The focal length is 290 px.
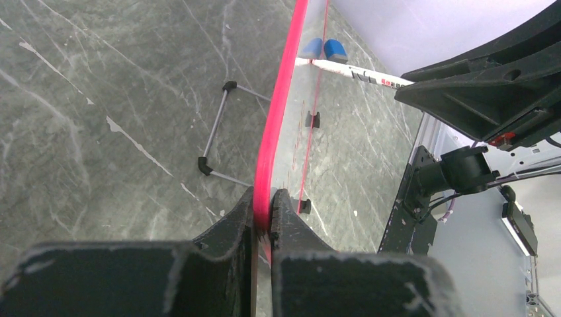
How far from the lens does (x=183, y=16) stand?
0.428 metres

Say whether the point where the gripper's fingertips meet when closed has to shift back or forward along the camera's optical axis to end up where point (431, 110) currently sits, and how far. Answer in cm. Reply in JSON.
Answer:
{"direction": "forward", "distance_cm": 9.4}

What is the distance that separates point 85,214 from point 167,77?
19.7cm

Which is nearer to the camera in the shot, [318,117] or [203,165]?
[203,165]

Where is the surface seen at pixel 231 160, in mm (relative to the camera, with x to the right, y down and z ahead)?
(-67, 0, 394)

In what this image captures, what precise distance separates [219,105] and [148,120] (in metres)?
0.103

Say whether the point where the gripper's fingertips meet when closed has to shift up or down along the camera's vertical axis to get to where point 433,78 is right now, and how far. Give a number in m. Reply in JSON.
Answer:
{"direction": "up", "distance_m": 0.086}

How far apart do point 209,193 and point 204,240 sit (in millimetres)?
289

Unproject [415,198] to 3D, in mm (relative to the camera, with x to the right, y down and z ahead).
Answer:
(285, 80, 594)

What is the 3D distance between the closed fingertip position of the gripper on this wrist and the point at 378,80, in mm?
156

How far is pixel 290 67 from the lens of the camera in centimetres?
12.7

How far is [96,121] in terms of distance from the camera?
0.315 m

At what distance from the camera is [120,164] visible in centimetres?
31.4

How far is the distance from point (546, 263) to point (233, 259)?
1.152 metres

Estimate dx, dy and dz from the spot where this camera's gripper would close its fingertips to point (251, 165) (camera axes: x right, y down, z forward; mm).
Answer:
(-35, -10, 260)

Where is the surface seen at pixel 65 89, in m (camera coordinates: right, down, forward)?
(-0.234, -0.078, 0.308)

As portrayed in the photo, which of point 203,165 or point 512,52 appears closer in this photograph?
point 512,52

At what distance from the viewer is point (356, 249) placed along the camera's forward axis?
0.469 metres

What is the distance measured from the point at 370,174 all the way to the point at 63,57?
1.648 feet

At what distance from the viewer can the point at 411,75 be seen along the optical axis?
242 mm

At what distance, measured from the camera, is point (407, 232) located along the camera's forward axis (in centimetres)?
55.1

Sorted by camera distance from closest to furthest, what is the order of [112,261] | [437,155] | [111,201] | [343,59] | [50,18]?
[112,261] → [111,201] → [50,18] → [343,59] → [437,155]

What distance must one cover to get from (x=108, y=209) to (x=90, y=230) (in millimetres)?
25

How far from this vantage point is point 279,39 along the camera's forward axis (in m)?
0.533

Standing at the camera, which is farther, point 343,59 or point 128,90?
point 343,59

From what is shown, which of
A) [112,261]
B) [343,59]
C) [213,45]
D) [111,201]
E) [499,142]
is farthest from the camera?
[343,59]

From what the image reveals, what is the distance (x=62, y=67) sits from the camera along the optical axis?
0.314 metres
